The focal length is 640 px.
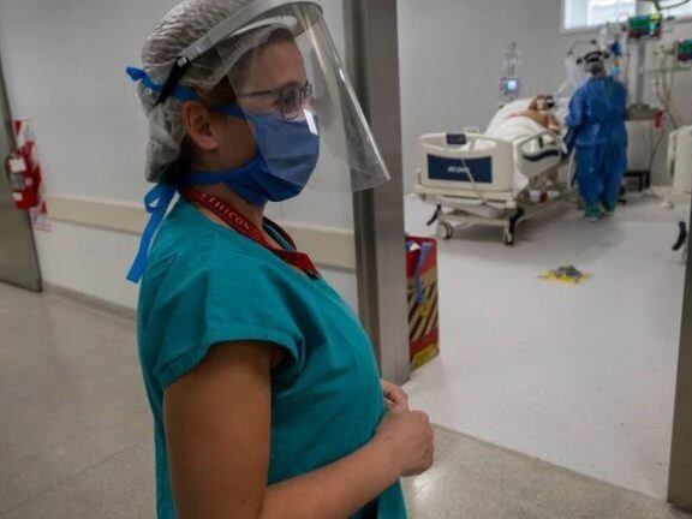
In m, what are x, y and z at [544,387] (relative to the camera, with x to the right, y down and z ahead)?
(0.91, 0.59, 2.99)

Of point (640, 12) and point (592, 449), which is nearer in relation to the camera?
point (592, 449)

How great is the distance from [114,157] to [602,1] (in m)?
5.70

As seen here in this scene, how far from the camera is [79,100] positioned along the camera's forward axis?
3.86 m

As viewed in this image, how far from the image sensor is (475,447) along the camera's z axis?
2.54 metres

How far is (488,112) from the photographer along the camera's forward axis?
7853mm

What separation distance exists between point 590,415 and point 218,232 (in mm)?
2361

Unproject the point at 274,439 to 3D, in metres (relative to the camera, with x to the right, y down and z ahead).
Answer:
(-0.10, 0.24, 0.85)

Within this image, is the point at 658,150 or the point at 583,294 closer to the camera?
the point at 583,294

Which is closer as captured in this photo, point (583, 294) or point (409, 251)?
point (409, 251)

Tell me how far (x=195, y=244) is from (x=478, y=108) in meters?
7.53

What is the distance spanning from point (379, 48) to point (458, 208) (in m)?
3.13

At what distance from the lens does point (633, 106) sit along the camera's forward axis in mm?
6365

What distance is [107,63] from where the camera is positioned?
141 inches

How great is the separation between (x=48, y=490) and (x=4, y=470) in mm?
286

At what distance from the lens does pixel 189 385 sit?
718 mm

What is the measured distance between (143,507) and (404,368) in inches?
52.6

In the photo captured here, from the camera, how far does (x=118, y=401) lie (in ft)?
10.0

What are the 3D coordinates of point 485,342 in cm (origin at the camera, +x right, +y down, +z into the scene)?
(75, 45, 351)

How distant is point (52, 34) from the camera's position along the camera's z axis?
151 inches

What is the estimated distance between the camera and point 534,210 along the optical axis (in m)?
5.63

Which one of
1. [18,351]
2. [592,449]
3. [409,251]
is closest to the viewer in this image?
[592,449]

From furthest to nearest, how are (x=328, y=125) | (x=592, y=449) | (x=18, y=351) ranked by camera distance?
1. (x=18, y=351)
2. (x=592, y=449)
3. (x=328, y=125)
